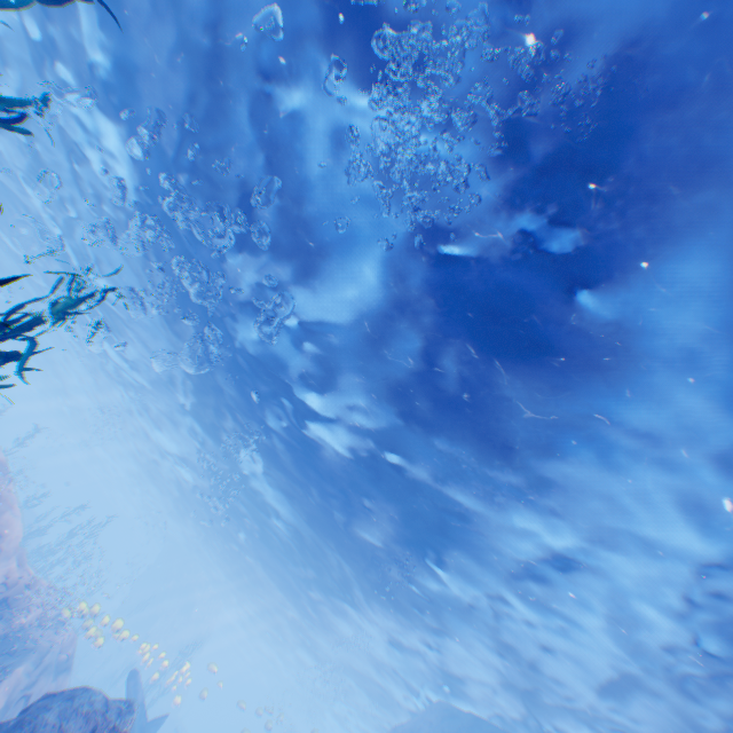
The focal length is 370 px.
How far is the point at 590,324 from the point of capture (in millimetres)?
6516

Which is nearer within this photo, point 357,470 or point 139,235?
point 357,470

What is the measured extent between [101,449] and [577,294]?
55.5 meters

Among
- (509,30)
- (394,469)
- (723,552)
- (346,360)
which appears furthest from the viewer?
(394,469)

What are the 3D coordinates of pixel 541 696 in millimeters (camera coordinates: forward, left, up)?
(13492, -6430, -12164)

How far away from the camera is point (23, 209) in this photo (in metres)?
20.6

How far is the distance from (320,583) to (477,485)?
53.4 feet

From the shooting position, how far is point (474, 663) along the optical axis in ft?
50.1

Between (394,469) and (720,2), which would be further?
(394,469)

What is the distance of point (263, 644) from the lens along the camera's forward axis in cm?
4519

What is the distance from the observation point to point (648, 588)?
8.47m

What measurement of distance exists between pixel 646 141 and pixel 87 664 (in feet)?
176

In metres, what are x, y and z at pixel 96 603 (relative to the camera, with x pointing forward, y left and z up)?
(17.31, 12.74, -11.17)

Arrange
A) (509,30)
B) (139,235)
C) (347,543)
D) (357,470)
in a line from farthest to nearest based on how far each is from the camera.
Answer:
(347,543), (139,235), (357,470), (509,30)

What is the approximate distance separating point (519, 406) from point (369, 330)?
4.10 metres

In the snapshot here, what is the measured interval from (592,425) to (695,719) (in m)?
9.28

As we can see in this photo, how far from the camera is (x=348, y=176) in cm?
789

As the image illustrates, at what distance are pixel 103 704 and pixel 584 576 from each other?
11129 mm

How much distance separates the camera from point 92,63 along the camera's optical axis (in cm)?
1104

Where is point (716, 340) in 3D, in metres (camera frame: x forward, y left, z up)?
(5.60, -5.35, 0.39)

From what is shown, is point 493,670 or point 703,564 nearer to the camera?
point 703,564

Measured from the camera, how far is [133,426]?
30.2 metres

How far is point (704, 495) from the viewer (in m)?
6.78
